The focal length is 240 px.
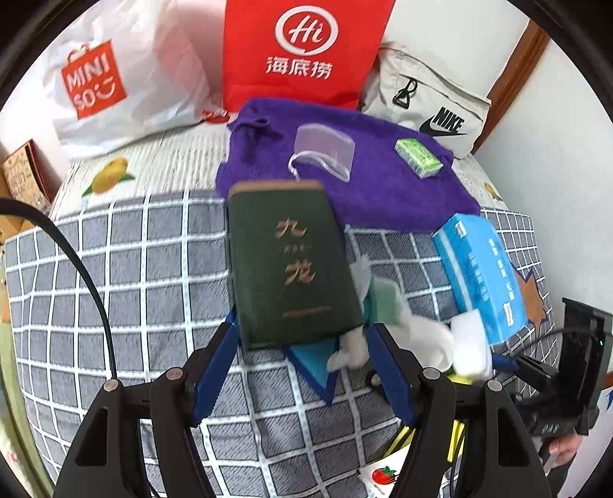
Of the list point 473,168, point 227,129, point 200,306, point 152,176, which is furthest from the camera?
point 473,168

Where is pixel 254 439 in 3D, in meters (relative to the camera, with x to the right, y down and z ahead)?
(-0.035, 0.127, 0.135)

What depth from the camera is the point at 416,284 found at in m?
0.235

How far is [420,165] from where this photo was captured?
0.306 meters

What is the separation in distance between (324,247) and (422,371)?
10.4 cm

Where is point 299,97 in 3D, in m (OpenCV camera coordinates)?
(-0.005, -0.266, 0.301)

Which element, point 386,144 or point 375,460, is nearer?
point 375,460

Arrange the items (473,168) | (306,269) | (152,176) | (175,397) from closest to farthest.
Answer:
(175,397)
(306,269)
(152,176)
(473,168)

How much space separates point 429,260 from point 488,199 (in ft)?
0.992

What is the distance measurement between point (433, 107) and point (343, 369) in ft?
1.467

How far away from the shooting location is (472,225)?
0.728 feet

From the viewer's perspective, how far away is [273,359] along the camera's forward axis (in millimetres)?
178

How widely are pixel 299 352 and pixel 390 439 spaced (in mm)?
122

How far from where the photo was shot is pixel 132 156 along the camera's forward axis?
23.5 centimetres

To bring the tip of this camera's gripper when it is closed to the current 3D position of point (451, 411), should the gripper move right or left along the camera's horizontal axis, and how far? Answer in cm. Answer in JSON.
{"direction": "right", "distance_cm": 4.6}

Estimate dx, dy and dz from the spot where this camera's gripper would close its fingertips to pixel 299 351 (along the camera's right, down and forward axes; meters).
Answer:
(-0.002, 0.036, 0.055)

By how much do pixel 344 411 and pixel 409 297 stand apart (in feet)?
0.429

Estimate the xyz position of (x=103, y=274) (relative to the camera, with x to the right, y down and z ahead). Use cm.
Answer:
(-19.0, 0.8, 16.5)

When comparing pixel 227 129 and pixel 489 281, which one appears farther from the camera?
pixel 227 129

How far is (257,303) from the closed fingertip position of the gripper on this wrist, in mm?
29

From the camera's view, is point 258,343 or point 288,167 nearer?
point 258,343

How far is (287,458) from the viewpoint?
138 mm

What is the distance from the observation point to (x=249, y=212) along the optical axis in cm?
15.8

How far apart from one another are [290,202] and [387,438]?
0.218 m

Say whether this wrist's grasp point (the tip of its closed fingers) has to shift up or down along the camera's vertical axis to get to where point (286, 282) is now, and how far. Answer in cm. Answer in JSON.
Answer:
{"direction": "up", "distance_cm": 2.5}

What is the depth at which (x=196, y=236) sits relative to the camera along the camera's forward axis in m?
0.199

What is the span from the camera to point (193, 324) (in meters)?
0.171
